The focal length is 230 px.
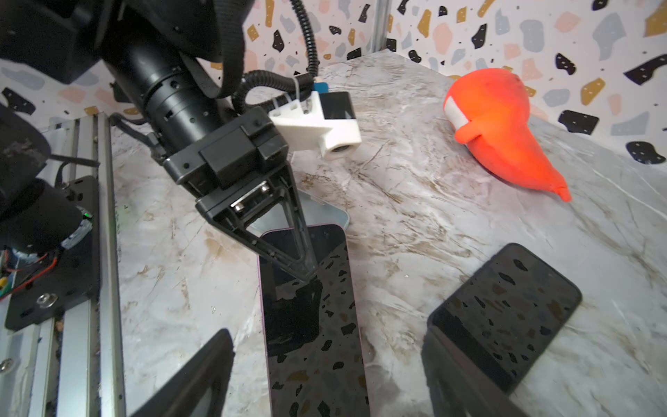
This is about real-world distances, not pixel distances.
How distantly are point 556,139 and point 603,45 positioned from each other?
148 mm

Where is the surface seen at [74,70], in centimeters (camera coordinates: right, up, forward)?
(-15.4, 7.7, 14.1)

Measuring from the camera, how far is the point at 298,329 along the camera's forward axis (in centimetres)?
17.6

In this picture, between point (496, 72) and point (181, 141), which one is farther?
point (496, 72)

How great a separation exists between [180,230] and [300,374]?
0.736ft

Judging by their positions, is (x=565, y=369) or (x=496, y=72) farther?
(x=496, y=72)

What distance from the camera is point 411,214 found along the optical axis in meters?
0.306

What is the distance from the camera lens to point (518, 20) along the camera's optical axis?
1.489 ft

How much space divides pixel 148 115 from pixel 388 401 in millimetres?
267

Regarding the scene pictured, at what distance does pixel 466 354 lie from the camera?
0.200m

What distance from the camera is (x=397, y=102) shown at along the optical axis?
492 mm

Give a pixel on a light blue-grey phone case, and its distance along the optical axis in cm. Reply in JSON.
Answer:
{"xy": [325, 212], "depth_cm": 30.7}

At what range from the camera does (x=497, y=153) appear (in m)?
0.316

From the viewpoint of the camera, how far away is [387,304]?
236 millimetres

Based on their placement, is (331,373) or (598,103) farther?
(598,103)

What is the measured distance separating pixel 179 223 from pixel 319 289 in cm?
22.0

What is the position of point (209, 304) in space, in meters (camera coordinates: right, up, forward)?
(-0.122, -0.093, 0.237)

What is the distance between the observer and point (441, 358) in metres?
0.080
